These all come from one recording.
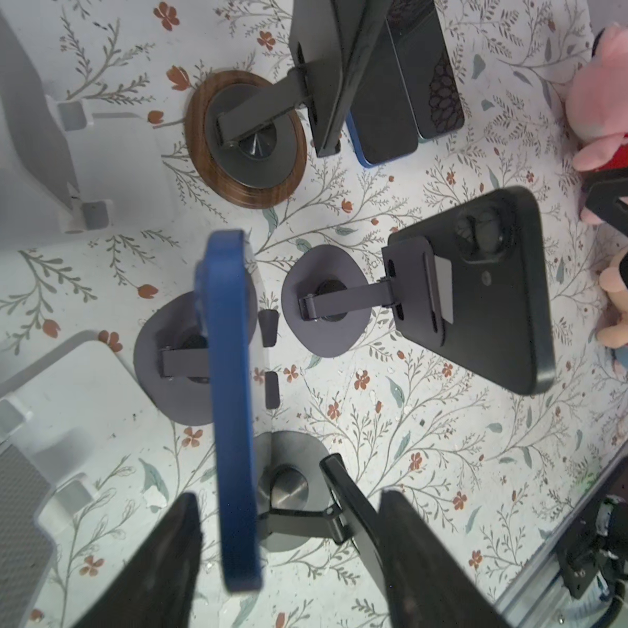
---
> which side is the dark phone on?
right
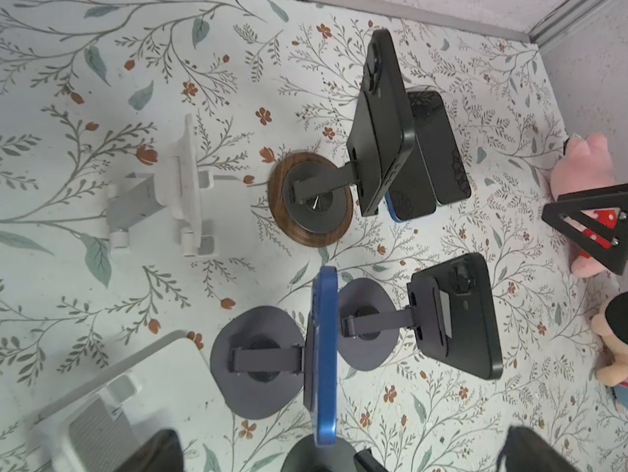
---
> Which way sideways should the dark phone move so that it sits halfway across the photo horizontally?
left
